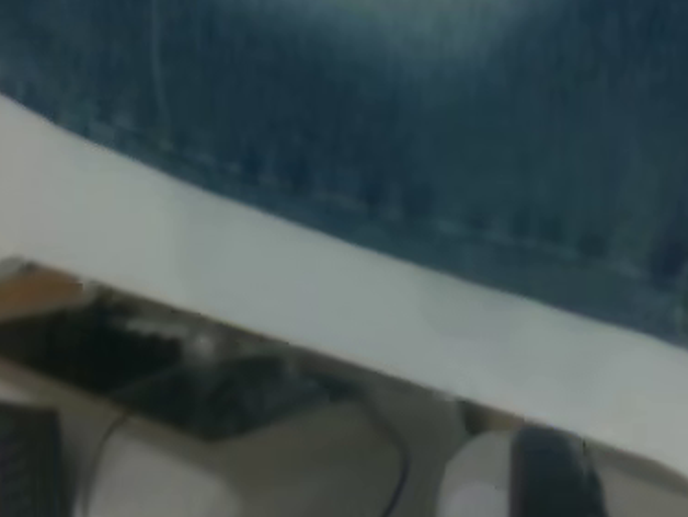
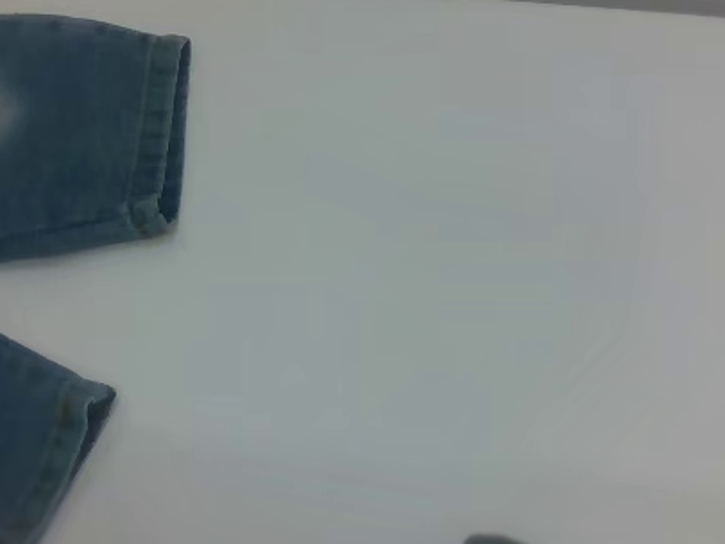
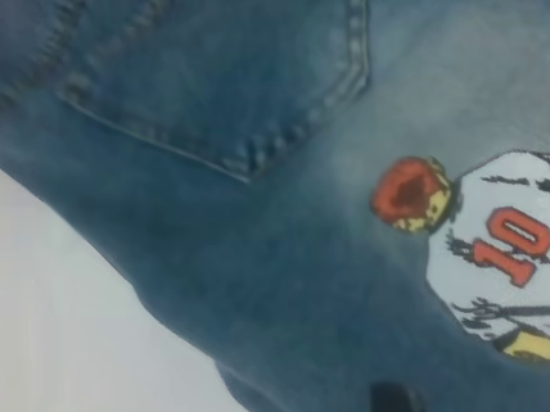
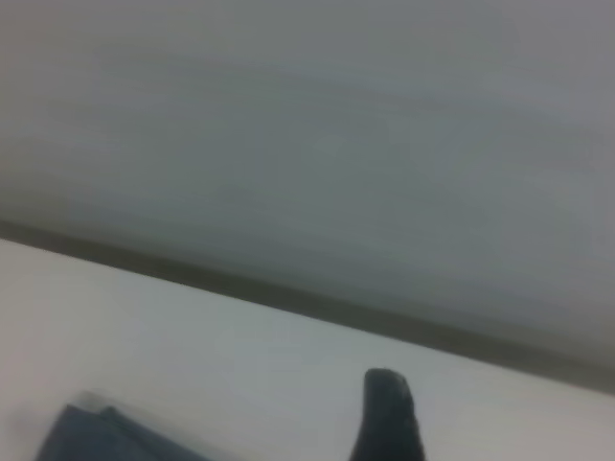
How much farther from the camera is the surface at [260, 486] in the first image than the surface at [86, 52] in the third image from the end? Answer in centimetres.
37.3 centimetres
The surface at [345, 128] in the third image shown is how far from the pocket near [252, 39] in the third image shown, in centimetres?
Around 6.5 centimetres
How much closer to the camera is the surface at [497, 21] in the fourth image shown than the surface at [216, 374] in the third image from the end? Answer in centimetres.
12.6 centimetres
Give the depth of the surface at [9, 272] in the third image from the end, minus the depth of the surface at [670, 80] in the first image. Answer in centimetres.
29.0 centimetres
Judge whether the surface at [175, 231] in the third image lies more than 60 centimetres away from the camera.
No
